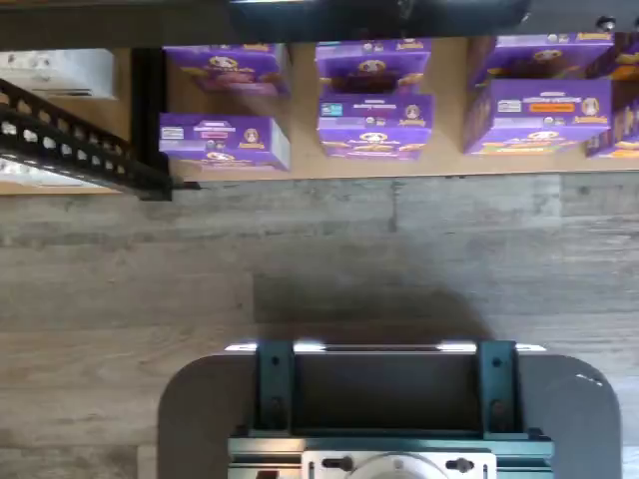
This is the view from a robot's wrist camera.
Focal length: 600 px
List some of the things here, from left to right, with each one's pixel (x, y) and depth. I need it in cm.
1. white box: [11, 172], 83.1 cm
2. black metal shelf frame: [36, 133], 60.8 cm
3. white box: [88, 73], 84.9 cm
4. purple snack box: [212, 142], 74.0 cm
5. purple snack box: [263, 69], 79.5 cm
6. purple snack box: [349, 126], 73.1 cm
7. purple snack box: [380, 66], 74.4 cm
8. purple snack box: [508, 116], 71.3 cm
9. purple snack box: [563, 56], 74.1 cm

